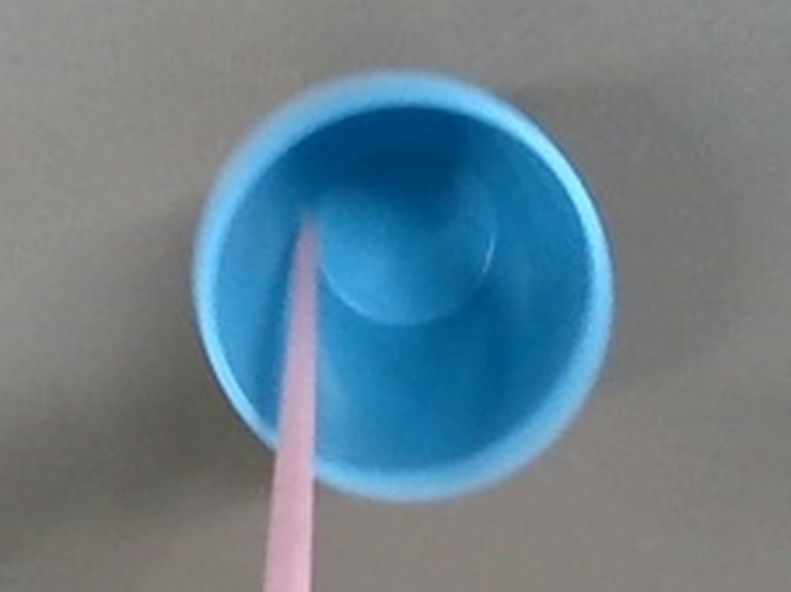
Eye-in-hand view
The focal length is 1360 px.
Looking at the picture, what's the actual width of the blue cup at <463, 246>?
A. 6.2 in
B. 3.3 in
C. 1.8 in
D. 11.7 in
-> B. 3.3 in
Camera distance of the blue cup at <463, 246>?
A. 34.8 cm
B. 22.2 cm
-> A. 34.8 cm
